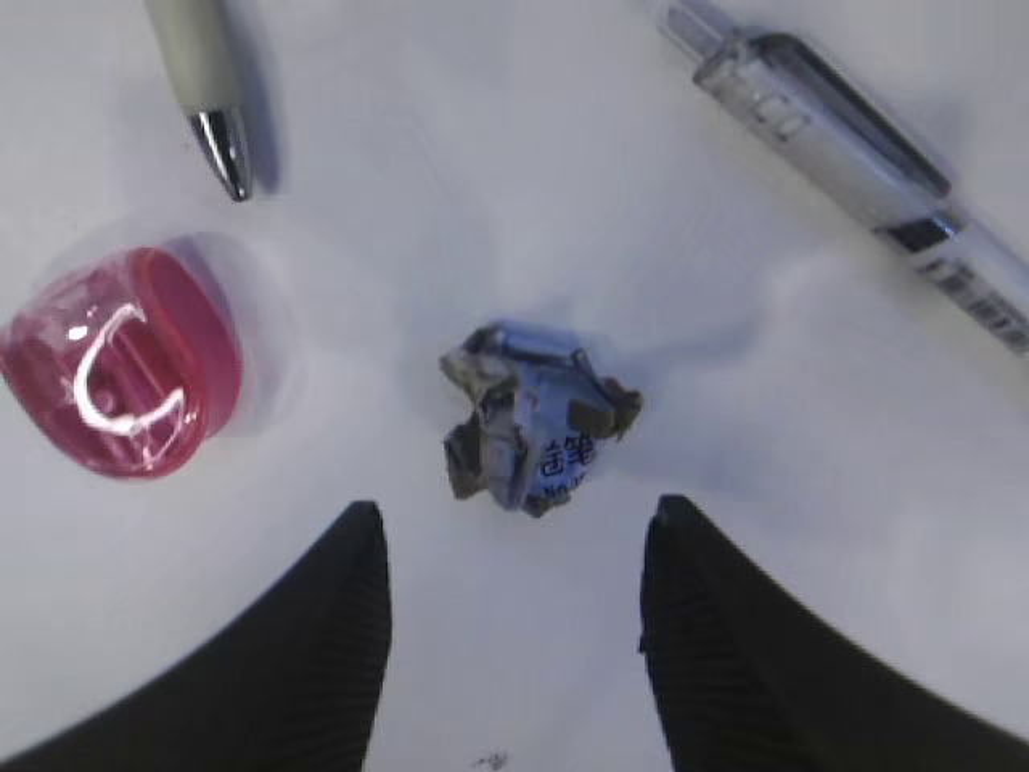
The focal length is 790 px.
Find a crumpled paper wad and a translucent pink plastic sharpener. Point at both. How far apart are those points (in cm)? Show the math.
Crumpled paper wad: pixel (534, 418), depth ≈ 14.4 cm
Translucent pink plastic sharpener: pixel (121, 378), depth ≈ 15.1 cm
Gap in the image plane ≈ 7.9 cm
Depth gap = 15.1 − 14.4 = 0.7 cm
Straight-line distance = √(gap in the image plane² + depth gap²) = √(7.9² + 0.7²) = 7.9 cm
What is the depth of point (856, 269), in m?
0.150
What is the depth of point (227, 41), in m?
0.142
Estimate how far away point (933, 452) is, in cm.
16.0
